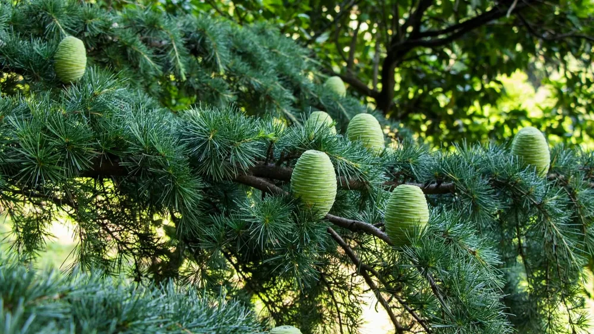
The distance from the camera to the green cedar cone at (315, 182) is 904 mm.
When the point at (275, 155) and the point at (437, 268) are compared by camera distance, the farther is the point at (275, 155).
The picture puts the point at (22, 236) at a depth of 1039 mm.
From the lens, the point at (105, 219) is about 1046 mm away.
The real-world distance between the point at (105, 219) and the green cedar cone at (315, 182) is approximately 343 mm.
